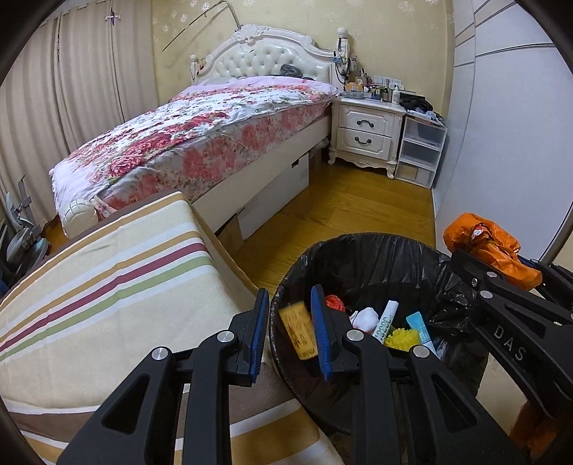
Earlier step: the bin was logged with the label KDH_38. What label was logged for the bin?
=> KDH_38
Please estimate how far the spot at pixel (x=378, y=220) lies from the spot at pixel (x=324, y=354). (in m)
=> 1.213 m
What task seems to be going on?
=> The gripper seems to be dropping a crumpled orange item into a black-lined bin.
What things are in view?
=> Bed, nightstand, drawer unit, curtains, striped fabric, black-lined bin, crumpled orange item, black gripper
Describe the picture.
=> In a bedroom, a black gripper holds a crumpled orange item near a black-lined bin with some items in it, with a floral-covered bed and a white nightstand behind.
